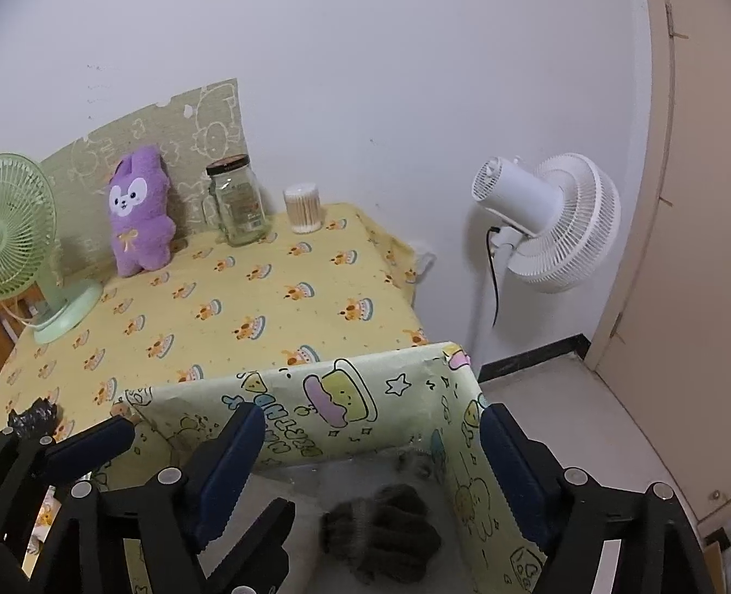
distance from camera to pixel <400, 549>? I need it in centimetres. Pixel <400, 549> sits about 12.7 cm away.
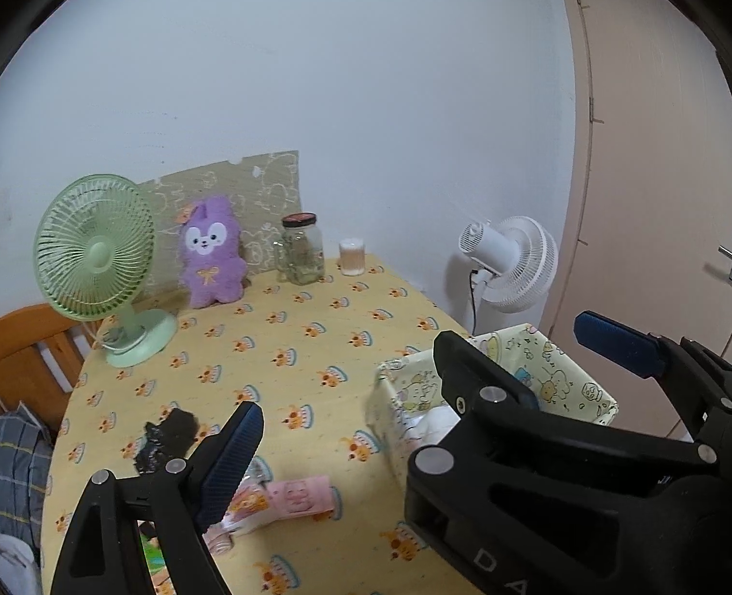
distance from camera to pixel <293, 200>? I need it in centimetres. Pixel <293, 200> sits about 64.2 cm away.
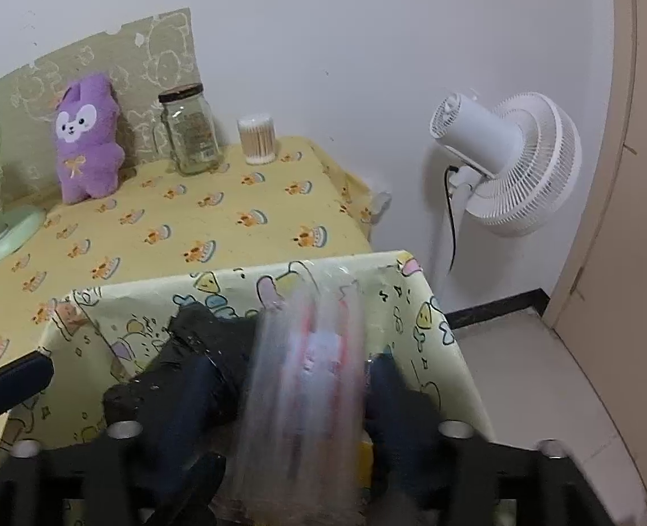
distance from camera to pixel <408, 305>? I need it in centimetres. Pixel <408, 305> sits about 16.2 cm away.
